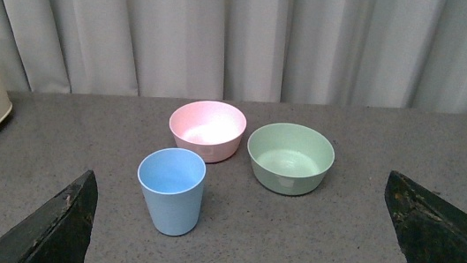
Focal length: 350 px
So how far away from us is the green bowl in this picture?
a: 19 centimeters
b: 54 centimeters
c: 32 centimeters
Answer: b
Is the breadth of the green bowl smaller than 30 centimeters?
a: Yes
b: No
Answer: a
